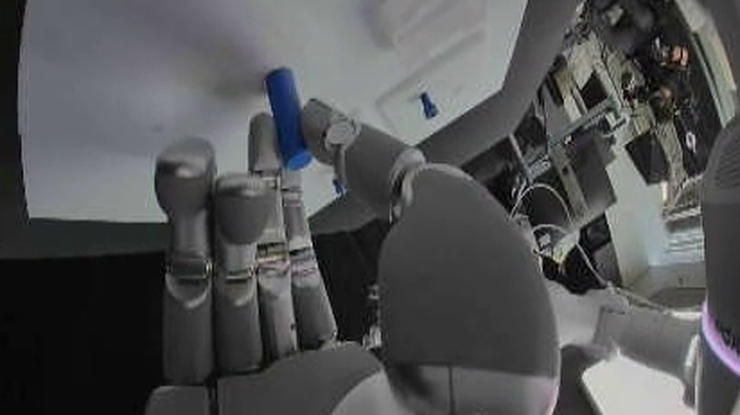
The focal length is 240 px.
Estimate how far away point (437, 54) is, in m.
0.175
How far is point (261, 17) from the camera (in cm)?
10.2
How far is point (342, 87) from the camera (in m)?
0.173
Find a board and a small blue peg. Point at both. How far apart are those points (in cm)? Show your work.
Board: pixel (167, 11), depth ≈ 7.6 cm
Small blue peg: pixel (288, 115), depth ≈ 11.4 cm
Offset across the image ≈ 5.9 cm
Depth offset = 11.4 - 7.6 = 3.8 cm
Straight-line distance = √(offset across the image² + depth offset²) = √(5.9² + 3.8²) = 7.0 cm
